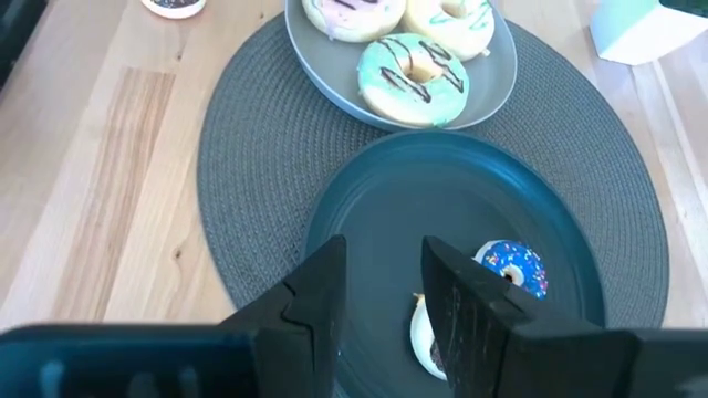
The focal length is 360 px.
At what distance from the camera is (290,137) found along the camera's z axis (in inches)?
9.92

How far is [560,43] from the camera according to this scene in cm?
37.0

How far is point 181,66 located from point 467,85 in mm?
207

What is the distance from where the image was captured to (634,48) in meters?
0.36

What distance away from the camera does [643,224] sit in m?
0.29

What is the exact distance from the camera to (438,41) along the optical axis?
0.28 m

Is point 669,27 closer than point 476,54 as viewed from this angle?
No

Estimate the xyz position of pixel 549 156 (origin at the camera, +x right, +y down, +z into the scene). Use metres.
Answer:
(0.165, -0.036, 0.301)

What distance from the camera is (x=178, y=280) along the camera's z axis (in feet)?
0.67

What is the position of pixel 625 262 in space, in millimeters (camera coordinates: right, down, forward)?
(212, 49, 277)

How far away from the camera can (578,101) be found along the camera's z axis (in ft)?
1.11

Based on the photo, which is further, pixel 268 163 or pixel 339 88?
pixel 339 88

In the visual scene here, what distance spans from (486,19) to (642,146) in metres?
0.20

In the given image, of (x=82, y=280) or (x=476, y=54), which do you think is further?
(x=476, y=54)

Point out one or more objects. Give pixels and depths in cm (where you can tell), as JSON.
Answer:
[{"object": "dark plate", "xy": [371, 210], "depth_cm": 23.9}, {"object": "round grey woven mat", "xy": [232, 199], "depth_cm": 22.7}, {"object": "blue-purple sprinkled mini donut", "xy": [509, 269]}]

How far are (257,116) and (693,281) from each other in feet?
1.20

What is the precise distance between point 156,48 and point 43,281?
0.17m

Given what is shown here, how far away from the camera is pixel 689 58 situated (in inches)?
16.34
